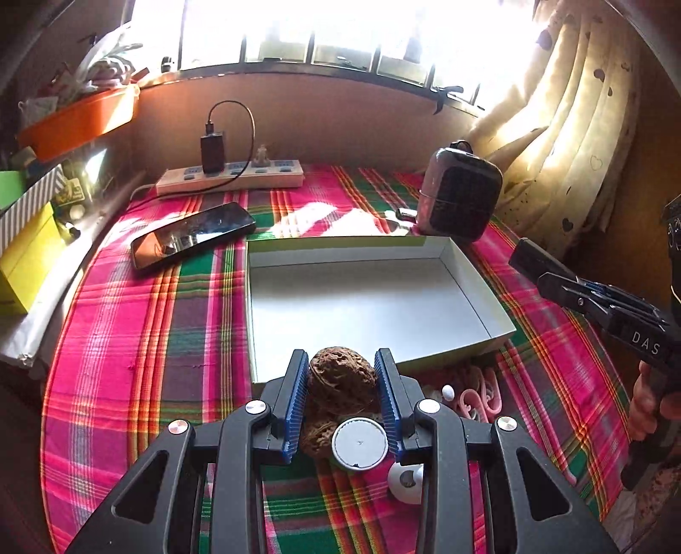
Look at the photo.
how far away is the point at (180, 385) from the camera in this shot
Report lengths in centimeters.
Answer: 16.7
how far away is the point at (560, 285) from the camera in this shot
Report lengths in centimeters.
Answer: 13.3
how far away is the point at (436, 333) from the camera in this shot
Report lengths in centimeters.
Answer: 24.3
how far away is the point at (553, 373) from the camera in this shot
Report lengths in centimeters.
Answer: 22.6
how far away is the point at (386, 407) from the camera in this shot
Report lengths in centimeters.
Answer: 8.8
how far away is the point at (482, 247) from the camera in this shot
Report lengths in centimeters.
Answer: 38.5
